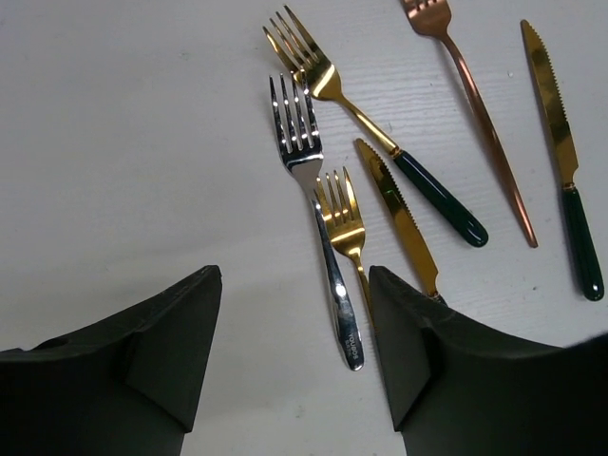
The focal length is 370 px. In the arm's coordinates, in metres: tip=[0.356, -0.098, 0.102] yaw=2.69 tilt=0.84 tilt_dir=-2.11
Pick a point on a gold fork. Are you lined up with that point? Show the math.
Gold fork: pixel (343, 218)
Spot straight below the gripper: (283, 251)
Offset right in the image ≈ 0.039 m
Offset up in the image ≈ 0.021 m
Image right, in the arm's axes = (cos(yaw), sin(yaw)) = (cos(2.69), sin(2.69)) = (-0.900, 0.436)
Image up, in the arm's axes = (-sin(yaw), cos(yaw)) = (-0.436, -0.900)
Move = offset right * image right + offset up * image up = 0.039 * (-0.900, 0.436) + 0.021 * (-0.436, -0.900) = (-0.044, -0.002) m
New position = tip + move = (0.356, -0.098) + (-0.044, -0.002) = (0.312, -0.100) m
Length of the move = sqrt((-0.044)^2 + (-0.002)^2) = 0.044 m
Lined up (within 0.02 m)? 0.044 >= 0.02, so no
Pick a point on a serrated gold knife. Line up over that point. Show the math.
Serrated gold knife: pixel (545, 85)
Spot straight below the gripper: (283, 251)
Offset right in the image ≈ 0.174 m
Offset up in the image ≈ 0.108 m
Image right, in the arm's axes = (cos(yaw), sin(yaw)) = (cos(2.69), sin(2.69)) = (-0.900, 0.436)
Image up, in the arm's axes = (-sin(yaw), cos(yaw)) = (-0.436, -0.900)
Move = offset right * image right + offset up * image up = 0.174 * (-0.900, 0.436) + 0.108 * (-0.436, -0.900) = (-0.204, -0.021) m
New position = tip + move = (0.356, -0.098) + (-0.204, -0.021) = (0.152, -0.119) m
Length of the move = sqrt((-0.204)^2 + (-0.021)^2) = 0.205 m
Lined up before the move (within 0.02 m)? 0.205 >= 0.02, so no
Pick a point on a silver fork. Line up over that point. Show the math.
Silver fork: pixel (300, 156)
Spot straight below the gripper: (283, 251)
Offset right in the image ≈ 0.011 m
Offset up in the image ≈ 0.060 m
Image right, in the arm's axes = (cos(yaw), sin(yaw)) = (cos(2.69), sin(2.69)) = (-0.900, 0.436)
Image up, in the arm's axes = (-sin(yaw), cos(yaw)) = (-0.436, -0.900)
Move = offset right * image right + offset up * image up = 0.011 * (-0.900, 0.436) + 0.060 * (-0.436, -0.900) = (-0.036, -0.049) m
New position = tip + move = (0.356, -0.098) + (-0.036, -0.049) = (0.320, -0.147) m
Length of the move = sqrt((-0.036)^2 + (-0.049)^2) = 0.061 m
Lined up before the move (within 0.02 m)? 0.061 >= 0.02, so no
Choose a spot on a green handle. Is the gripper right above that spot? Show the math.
Green handle: pixel (581, 242)
Spot straight below the gripper: (283, 251)
Offset right in the image ≈ 0.205 m
Offset up in the image ≈ 0.003 m
Image right, in the arm's axes = (cos(yaw), sin(yaw)) = (cos(2.69), sin(2.69)) = (-0.900, 0.436)
Image up, in the arm's axes = (-sin(yaw), cos(yaw)) = (-0.436, -0.900)
Move = offset right * image right + offset up * image up = 0.205 * (-0.900, 0.436) + 0.003 * (-0.436, -0.900) = (-0.186, 0.087) m
New position = tip + move = (0.356, -0.098) + (-0.186, 0.087) = (0.170, -0.011) m
Length of the move = sqrt((-0.186)^2 + 0.087^2) = 0.205 m
Lined up (within 0.02 m)? 0.205 >= 0.02, so no
